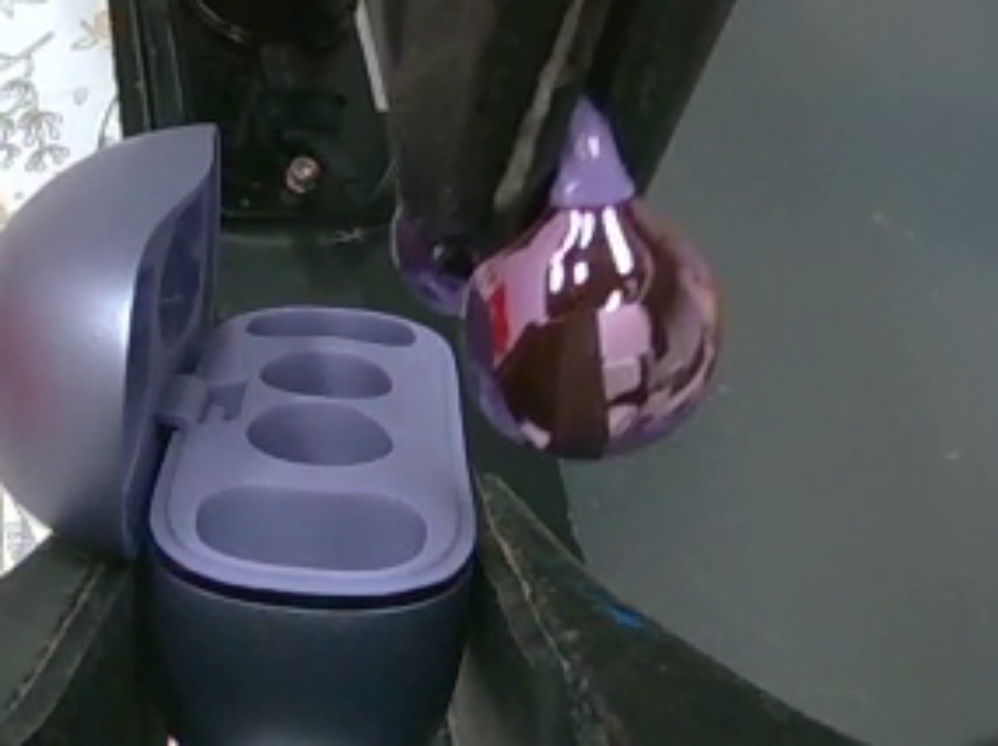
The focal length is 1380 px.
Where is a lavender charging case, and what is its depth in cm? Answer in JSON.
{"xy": [271, 460], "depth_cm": 11.8}
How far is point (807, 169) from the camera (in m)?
0.55
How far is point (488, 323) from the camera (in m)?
0.10
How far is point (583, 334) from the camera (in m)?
0.09
